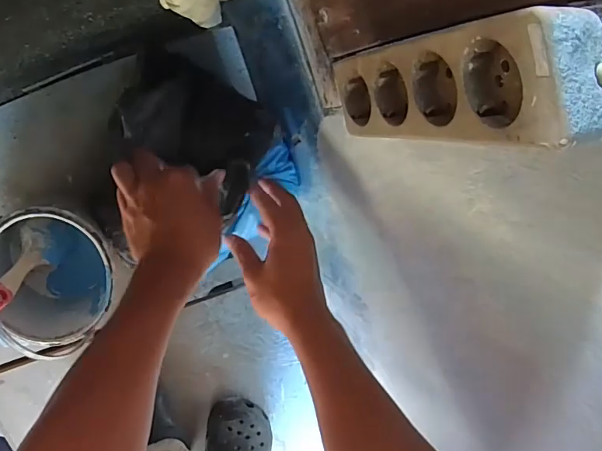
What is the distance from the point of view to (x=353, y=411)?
36.8 cm

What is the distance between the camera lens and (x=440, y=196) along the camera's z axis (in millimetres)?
335

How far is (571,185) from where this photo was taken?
0.21 metres

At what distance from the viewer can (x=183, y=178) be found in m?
0.43

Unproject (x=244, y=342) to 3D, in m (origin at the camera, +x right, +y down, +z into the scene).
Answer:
(-0.085, 0.181, 0.719)

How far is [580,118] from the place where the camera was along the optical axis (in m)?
0.16

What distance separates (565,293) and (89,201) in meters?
0.58

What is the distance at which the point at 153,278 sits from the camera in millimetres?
365

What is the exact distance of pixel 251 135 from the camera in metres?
0.55

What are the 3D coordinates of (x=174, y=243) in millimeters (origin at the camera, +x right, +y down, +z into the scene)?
(-104, 14, 385)

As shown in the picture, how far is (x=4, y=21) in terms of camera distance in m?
0.28

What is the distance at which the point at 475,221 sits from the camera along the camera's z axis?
0.30 metres

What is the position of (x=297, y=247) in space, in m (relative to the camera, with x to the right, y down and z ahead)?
(-0.003, 0.021, 0.461)
